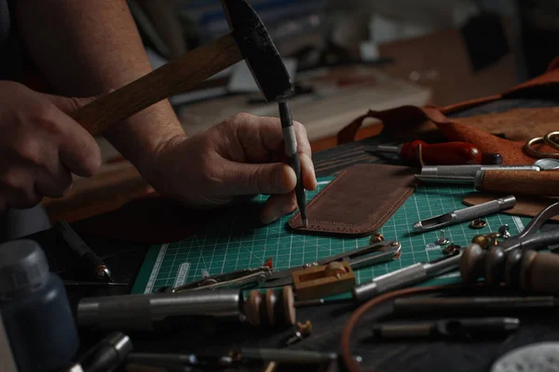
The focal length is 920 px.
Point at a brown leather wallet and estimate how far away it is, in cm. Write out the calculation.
Position in the image: (358, 200)
Edges: (293, 229), (413, 176)
Apparent span = √((413 - 293)² + (229 - 176)²) = 131 px
Physical span ≈ 11.1 cm
Depth = focal length × physical span / apparent span = 920 × 11.1 / 131 = 78.0 cm
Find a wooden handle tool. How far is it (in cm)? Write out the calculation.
Position in the image: (159, 86)
Edges: (79, 123), (236, 46)
Apparent span = √((236 - 79)² + (123 - 46)²) = 175 px
Physical span ≈ 13.8 cm
Depth = focal length × physical span / apparent span = 920 × 13.8 / 175 = 72.5 cm
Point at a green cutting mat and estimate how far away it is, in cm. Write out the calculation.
Position in the image: (306, 248)
Edges: (143, 262), (526, 220)
Apparent span = √((526 - 143)² + (262 - 220)²) = 385 px
Physical span ≈ 31.1 cm
Depth = focal length × physical span / apparent span = 920 × 31.1 / 385 = 74.3 cm
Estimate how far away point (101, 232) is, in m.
0.81
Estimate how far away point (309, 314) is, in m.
0.65
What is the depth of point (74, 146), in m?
0.73
